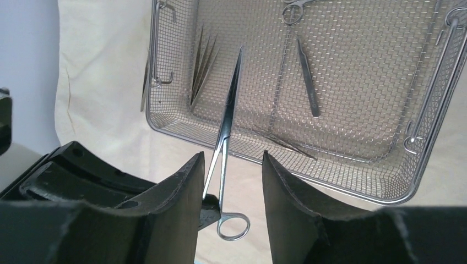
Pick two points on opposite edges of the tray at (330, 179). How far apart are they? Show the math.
Real size ≈ 35.2 cm
Edge pixels: (146, 102), (449, 102)
Apparent size = 449 − 146 = 303 px
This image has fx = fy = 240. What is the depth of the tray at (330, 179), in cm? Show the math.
Depth = focal length × real size / apparent size = 240 × 35.2 / 303 = 27.9 cm
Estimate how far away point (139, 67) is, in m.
0.446
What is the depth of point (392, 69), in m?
0.267
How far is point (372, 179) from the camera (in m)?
0.275
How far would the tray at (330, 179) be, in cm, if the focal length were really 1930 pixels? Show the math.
Depth = focal length × real size / apparent size = 1930 × 35.2 / 303 = 224.2 cm
